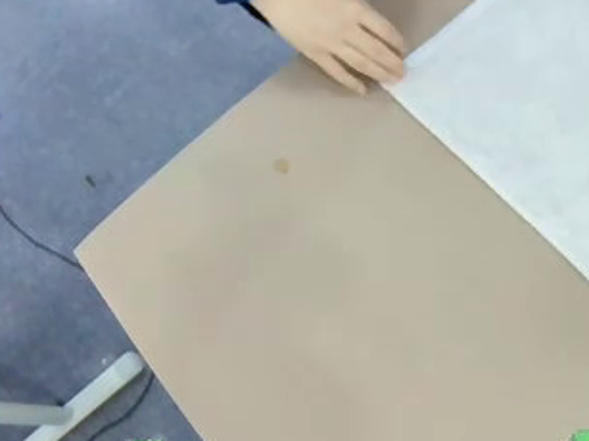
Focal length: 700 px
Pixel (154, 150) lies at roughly 188.5 centimeters from the camera.
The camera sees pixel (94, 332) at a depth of 178.3 centimeters.
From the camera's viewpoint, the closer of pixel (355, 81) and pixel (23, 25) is pixel (355, 81).
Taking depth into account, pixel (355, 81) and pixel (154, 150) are 119.7 centimeters apart.
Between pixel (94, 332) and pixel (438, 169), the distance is 129.3 centimeters.
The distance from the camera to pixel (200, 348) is 75.2 centimeters.
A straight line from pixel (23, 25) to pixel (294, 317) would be 186.5 centimeters long.
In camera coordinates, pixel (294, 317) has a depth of 73.6 centimeters.
